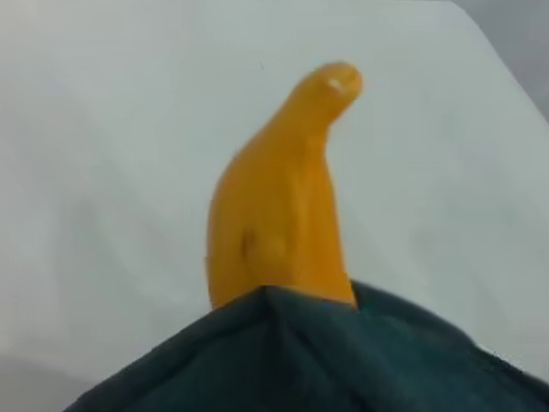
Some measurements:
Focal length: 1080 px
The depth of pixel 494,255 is 69 centimetres.
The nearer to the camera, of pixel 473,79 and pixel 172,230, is pixel 172,230.
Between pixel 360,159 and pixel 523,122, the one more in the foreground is pixel 360,159.
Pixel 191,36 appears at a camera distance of 60 centimetres.
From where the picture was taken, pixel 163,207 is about 50 centimetres away.
